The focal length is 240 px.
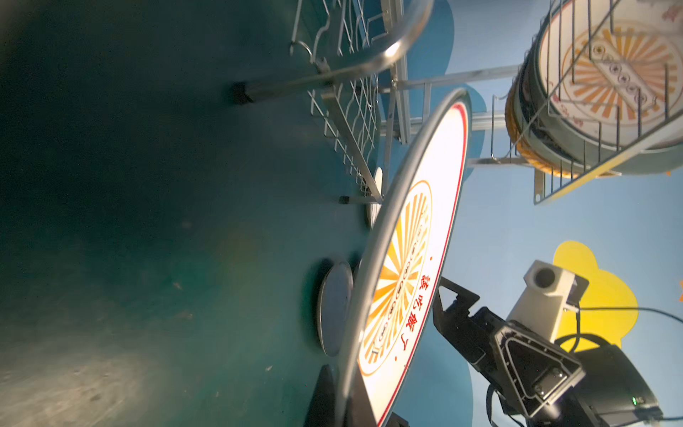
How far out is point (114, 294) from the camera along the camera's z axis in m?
0.128

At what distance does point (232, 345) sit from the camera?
215 millimetres

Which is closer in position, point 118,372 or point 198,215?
point 118,372

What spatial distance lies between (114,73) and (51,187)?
0.196 ft

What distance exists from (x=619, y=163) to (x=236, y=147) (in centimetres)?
34.7

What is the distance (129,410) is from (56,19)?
0.185 metres

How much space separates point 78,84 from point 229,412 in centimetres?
24.2

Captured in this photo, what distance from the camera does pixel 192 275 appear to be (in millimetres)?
171

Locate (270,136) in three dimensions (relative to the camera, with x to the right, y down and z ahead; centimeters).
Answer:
(-6.6, -9.2, 23.8)

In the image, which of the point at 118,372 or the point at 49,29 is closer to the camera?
the point at 49,29

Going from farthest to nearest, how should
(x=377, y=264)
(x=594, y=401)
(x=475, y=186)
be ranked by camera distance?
(x=475, y=186), (x=594, y=401), (x=377, y=264)

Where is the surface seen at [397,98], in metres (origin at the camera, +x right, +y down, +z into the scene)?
(0.163, -0.339, 0.634)

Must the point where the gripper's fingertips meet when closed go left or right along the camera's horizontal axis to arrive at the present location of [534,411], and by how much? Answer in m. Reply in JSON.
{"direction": "right", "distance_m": 0.184}

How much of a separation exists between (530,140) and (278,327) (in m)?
0.389

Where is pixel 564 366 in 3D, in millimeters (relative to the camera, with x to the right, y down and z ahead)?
(216, 114, 226)

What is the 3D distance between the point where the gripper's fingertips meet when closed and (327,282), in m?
0.302

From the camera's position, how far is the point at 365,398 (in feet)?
0.251

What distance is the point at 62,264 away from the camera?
0.109 meters

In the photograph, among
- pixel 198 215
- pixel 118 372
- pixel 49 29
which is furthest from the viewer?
pixel 198 215

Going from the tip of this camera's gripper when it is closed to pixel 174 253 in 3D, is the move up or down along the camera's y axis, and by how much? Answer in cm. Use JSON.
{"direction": "up", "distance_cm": 4.0}

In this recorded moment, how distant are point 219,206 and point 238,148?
0.049 metres

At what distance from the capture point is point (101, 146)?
118 mm

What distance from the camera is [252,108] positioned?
0.211m

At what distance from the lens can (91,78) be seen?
0.370ft

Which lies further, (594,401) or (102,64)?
(594,401)

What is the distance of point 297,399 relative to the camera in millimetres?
350

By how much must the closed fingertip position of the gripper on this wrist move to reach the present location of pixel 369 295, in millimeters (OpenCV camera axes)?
(11, -33, -19)
